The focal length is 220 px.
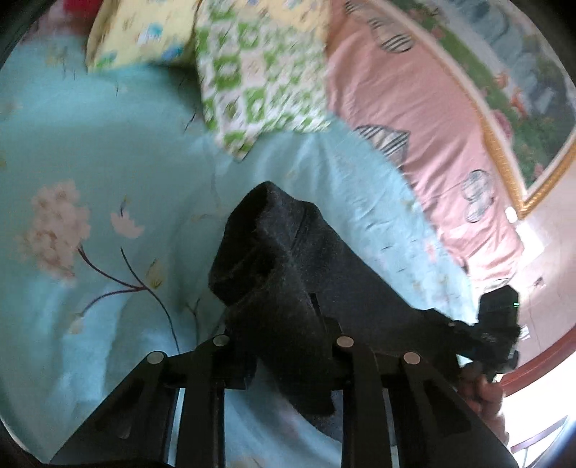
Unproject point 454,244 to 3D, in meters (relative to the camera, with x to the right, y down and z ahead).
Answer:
(0.632, 0.009, 0.639)

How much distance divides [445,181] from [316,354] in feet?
2.258

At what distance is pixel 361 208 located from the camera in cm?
37.4

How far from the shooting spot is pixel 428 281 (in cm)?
43.2

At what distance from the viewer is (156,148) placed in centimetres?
16.9

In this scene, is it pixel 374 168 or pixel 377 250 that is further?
pixel 374 168

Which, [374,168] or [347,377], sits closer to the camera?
[347,377]

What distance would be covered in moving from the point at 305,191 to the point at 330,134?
27.7 cm

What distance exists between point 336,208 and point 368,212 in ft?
0.347

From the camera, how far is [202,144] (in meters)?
0.214

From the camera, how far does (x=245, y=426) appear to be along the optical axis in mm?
99

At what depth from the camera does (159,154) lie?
168mm

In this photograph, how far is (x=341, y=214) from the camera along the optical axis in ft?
1.048

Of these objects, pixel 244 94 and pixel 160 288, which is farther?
pixel 244 94

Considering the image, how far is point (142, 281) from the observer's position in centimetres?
11.3

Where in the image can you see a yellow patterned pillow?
(143, 32)

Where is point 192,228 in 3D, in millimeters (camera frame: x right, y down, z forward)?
(-68, -10, 158)

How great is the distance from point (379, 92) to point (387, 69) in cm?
7.2
